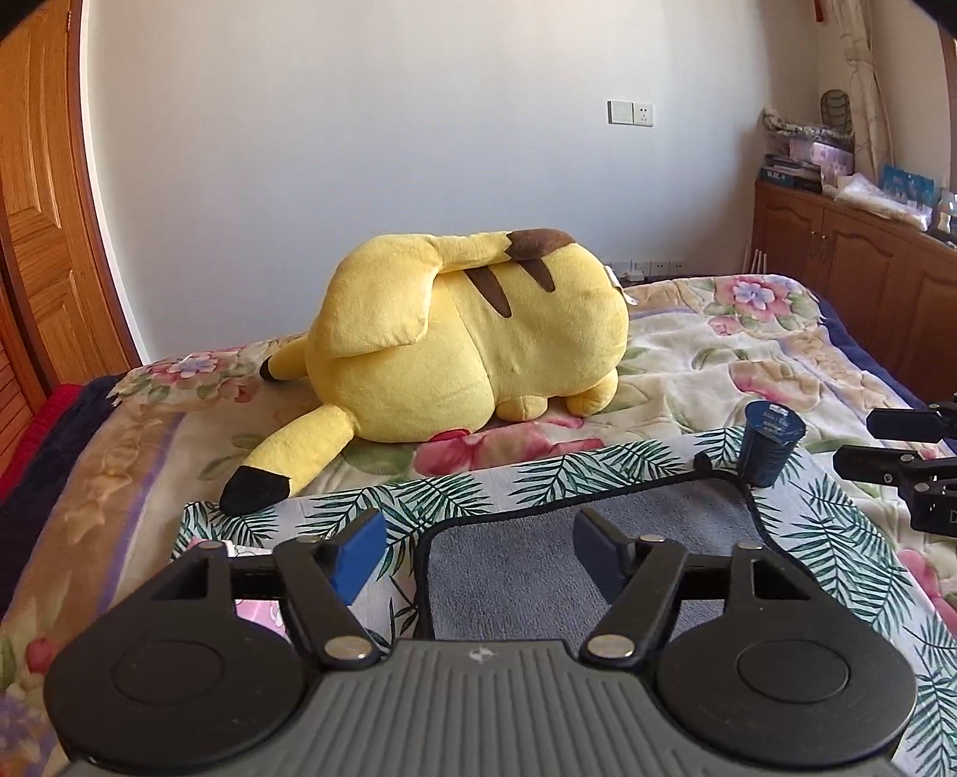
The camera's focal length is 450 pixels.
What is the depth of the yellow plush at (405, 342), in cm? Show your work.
True size ≈ 23.0 cm
Endpoints: (375, 237), (432, 437)
Size in the image = √((432 - 375)² + (437 - 237)²) = 208 px
Depth = focal length × true size / size in the image = 450 × 23.0 / 208 = 49.8 cm
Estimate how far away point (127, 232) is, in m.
1.122
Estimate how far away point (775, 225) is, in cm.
133.2
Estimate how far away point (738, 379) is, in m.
0.571
